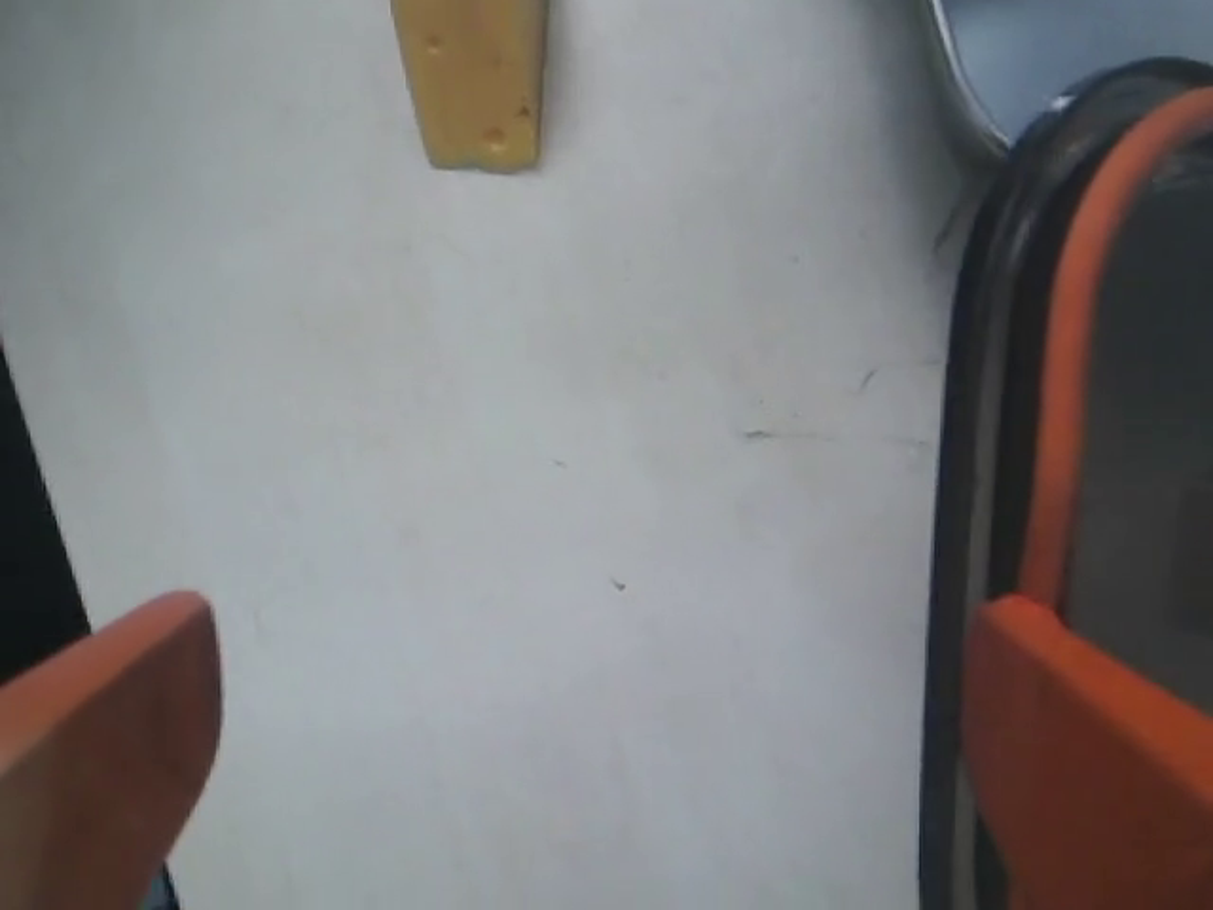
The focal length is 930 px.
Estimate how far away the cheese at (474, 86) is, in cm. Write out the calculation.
Actual span ≈ 3.6 cm
Edges: (408, 86), (543, 86)
Span in the image = 543 − 408 = 135 px
Distance from the camera = focal length × actual span ÷ span in the image = 930 × 3.6 ÷ 135 = 24.8 cm
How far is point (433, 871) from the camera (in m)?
0.281
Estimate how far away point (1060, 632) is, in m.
0.107
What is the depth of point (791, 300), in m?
0.257
